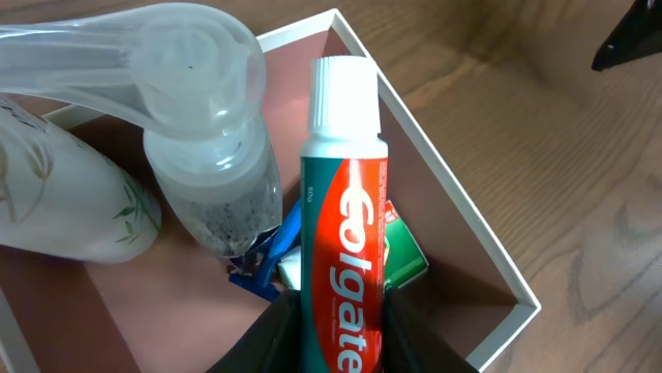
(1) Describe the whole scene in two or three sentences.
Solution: A dark gripper holds a red and green Colgate tube with a white cap above an open box with white edges. Inside the box are a clear pump-top bottle, a white bottle with a green leaf design, and some small blue and green items. The box sits on a brown wood-grain surface.
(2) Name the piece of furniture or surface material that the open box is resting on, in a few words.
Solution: A brown wooden surface
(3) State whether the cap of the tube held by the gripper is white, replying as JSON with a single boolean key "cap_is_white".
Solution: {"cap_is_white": true}
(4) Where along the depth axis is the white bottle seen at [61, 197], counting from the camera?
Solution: 10.1 centimeters
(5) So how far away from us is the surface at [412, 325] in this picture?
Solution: 7.0 centimeters
